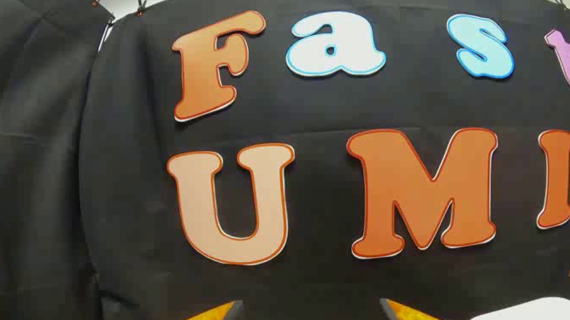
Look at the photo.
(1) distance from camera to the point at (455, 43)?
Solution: Roughly 52.7 centimeters
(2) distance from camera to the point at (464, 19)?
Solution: Roughly 52.5 centimeters
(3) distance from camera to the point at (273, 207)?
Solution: Roughly 54.3 centimeters
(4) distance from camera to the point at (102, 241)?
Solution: Roughly 54.8 centimeters
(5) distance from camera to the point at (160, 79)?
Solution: Roughly 65.2 centimeters
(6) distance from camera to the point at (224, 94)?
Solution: Roughly 60.2 centimeters
